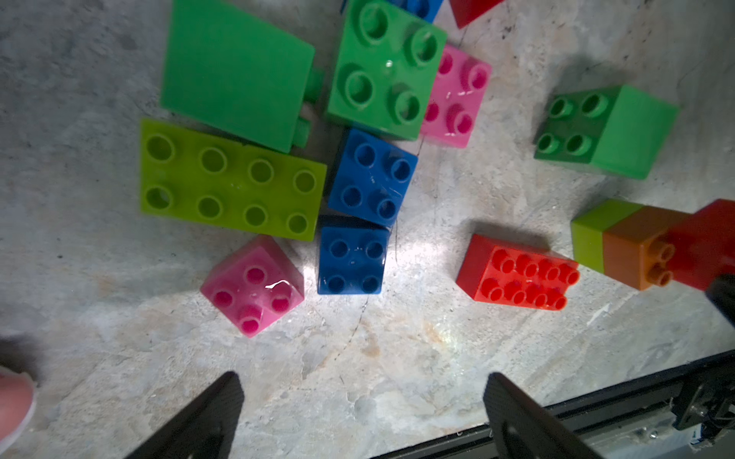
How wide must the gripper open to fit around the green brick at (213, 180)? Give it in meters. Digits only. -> 0.030
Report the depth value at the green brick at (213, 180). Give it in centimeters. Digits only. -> 9.4
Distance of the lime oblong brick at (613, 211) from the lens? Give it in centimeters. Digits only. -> 16.0
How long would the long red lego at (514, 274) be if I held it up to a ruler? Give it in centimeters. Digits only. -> 6.9
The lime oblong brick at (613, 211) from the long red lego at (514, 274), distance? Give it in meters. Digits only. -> 0.079
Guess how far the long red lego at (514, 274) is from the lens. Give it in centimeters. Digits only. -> 14.8
